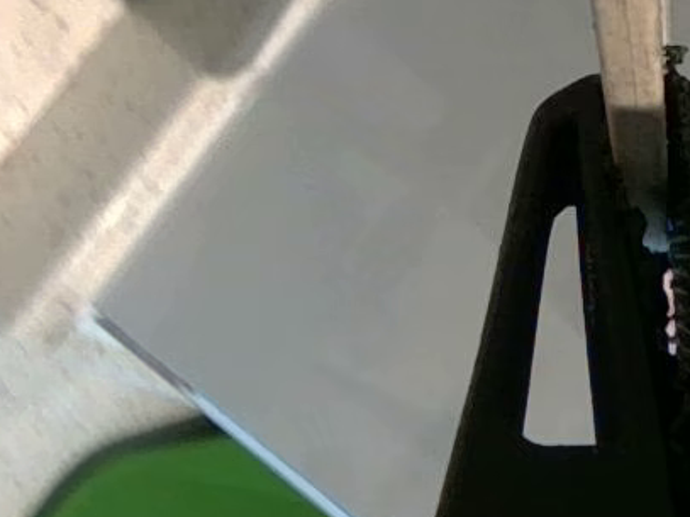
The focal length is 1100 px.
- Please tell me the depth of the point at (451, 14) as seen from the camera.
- About 0.304 m.
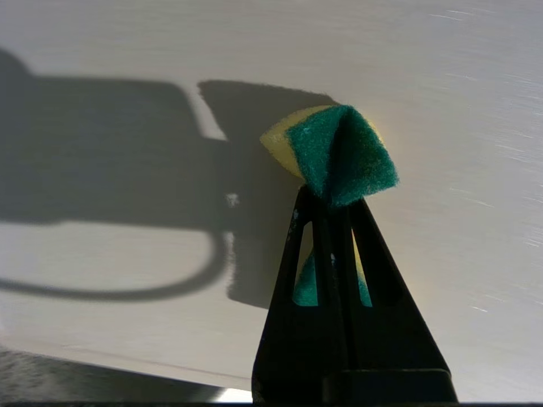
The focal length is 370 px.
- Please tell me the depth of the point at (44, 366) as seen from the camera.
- About 0.292 m.
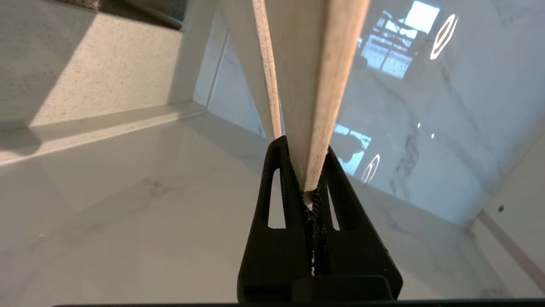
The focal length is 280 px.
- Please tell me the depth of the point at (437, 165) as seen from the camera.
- About 0.605 m.
